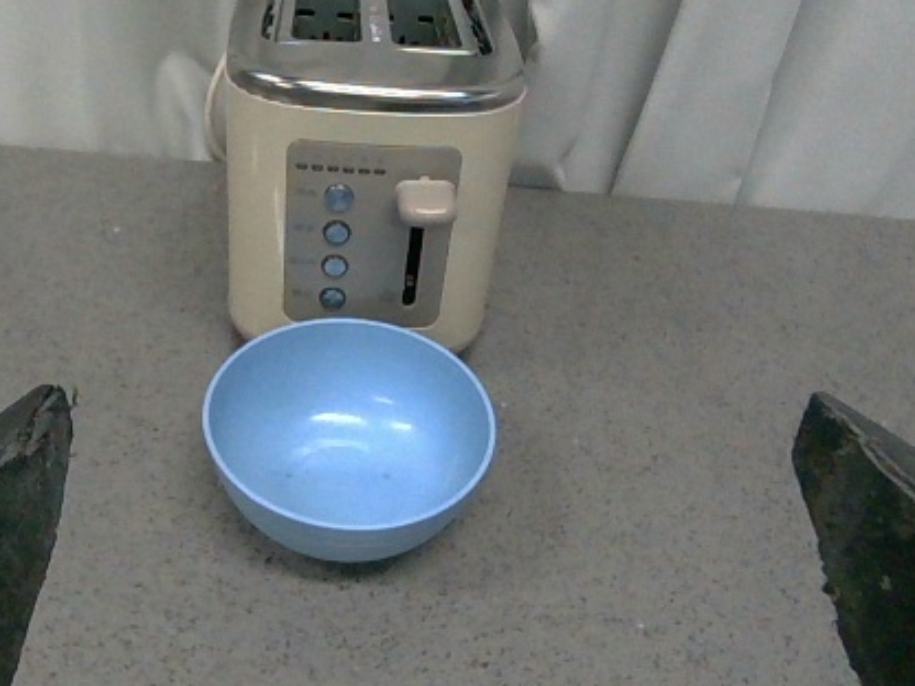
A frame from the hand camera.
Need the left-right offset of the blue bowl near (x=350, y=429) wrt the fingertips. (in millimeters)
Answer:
Estimate: 5 millimeters left.
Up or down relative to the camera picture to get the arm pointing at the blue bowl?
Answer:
It's down.
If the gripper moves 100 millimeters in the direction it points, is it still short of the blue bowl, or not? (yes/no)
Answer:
Yes.
